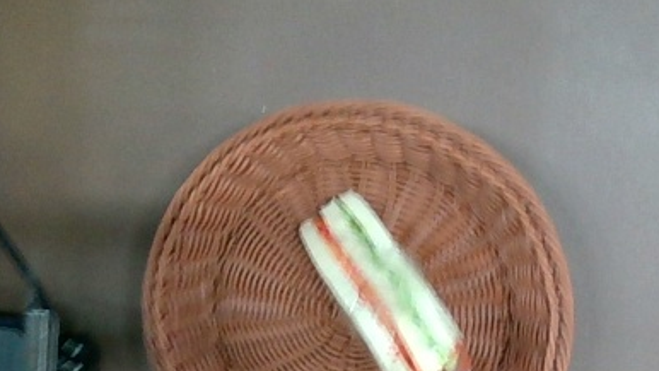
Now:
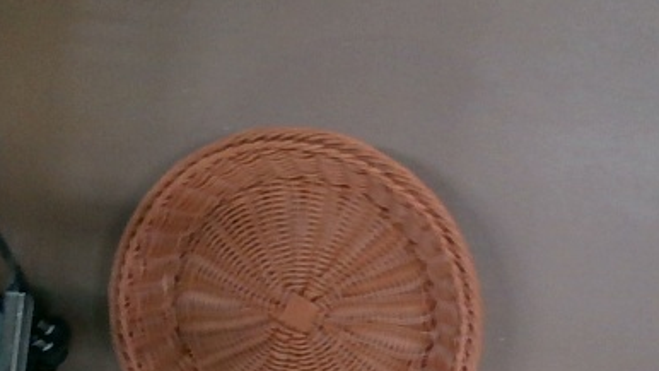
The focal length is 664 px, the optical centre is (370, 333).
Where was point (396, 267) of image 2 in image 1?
[466, 256]
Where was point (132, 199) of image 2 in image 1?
[160, 197]
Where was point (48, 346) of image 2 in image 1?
[77, 368]
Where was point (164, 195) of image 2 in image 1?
[199, 189]
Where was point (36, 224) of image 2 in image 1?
[54, 234]
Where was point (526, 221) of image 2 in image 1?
[611, 192]
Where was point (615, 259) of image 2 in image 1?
out of view
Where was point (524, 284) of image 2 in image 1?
[611, 265]
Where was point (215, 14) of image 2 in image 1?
out of view
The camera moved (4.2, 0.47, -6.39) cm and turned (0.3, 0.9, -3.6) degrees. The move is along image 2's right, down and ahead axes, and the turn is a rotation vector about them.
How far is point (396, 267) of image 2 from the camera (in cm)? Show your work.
In image 1: (466, 256)
Lens distortion: small
Without the rotation = (466, 256) rotated by (-0.3, -0.9, 3.6) degrees = (460, 266)
Shift in x = 460 - 396 = 64 px
Pixels from centre = 460 - 370 = 90 px
Depth = (focal length * move right - pixels from centre * move ahead) / shift = (664 * 4.2 - 90 * (-6.39)) / 64 = (2788.8 - (-575.1)) / 64 = 3363.9 / 64 = 52.6 cm
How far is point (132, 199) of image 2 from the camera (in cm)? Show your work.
In image 1: (160, 197)
Lens distortion: small
Without the rotation = (160, 197) rotated by (-0.3, -0.9, 3.6) degrees = (158, 187)
Shift in x = 158 - 132 = 26 px
Pixels from centre = 158 - 370 = -212 px
Depth = (focal length * move right - pixels from centre * move ahead) / shift = (664 * 4.2 - (-212) * (-6.39)) / 26 = (2788.8 - 1354.68) / 26 = 1434.12 / 26 = 55.2 cm
